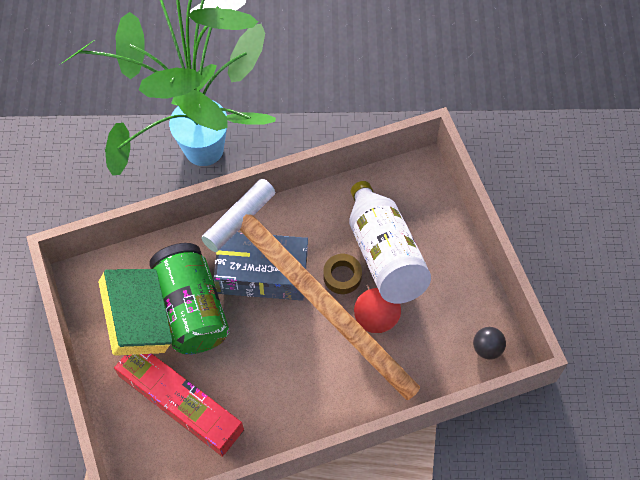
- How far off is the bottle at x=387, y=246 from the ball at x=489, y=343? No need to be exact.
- 0.2 meters.
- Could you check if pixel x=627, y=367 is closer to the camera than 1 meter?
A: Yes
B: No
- B
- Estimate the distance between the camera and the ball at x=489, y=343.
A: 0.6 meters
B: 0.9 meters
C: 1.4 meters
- C
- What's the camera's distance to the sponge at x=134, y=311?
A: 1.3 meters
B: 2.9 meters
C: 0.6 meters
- A
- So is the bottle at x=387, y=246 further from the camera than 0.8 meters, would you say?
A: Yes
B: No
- A
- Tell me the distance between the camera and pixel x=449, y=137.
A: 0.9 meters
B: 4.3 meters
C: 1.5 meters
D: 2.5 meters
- C
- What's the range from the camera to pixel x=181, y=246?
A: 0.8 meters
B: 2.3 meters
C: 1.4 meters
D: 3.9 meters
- C
